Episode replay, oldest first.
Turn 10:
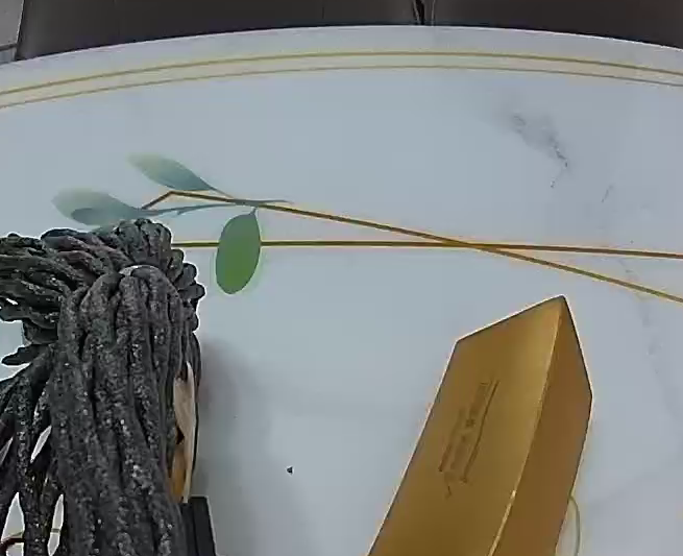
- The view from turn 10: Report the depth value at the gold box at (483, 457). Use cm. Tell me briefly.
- Around 16.9 centimetres.
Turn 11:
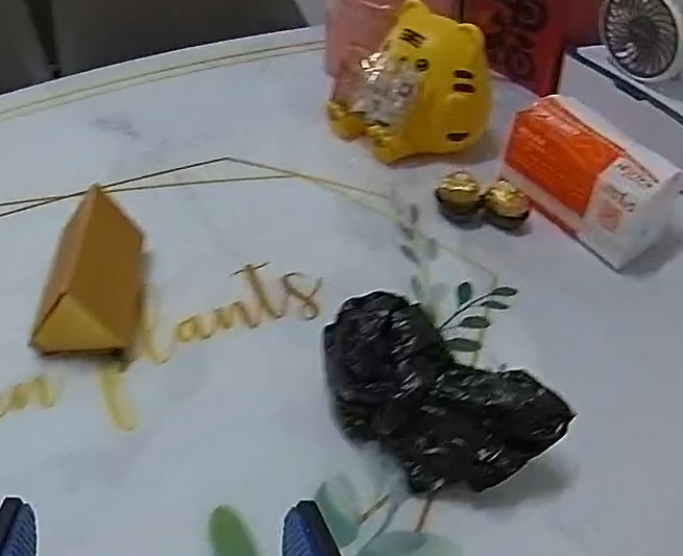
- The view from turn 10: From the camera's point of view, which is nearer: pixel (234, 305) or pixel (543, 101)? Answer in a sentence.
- Pixel (234, 305) is the nearer one.
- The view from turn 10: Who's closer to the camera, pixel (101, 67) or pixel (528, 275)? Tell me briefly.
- Pixel (528, 275), I think.
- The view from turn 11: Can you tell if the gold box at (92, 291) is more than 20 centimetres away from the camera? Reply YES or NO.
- YES
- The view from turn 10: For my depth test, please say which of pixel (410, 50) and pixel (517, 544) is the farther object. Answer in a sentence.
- It's pixel (410, 50).
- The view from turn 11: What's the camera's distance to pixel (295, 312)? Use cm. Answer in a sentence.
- I'd estimate 36.6 centimetres.
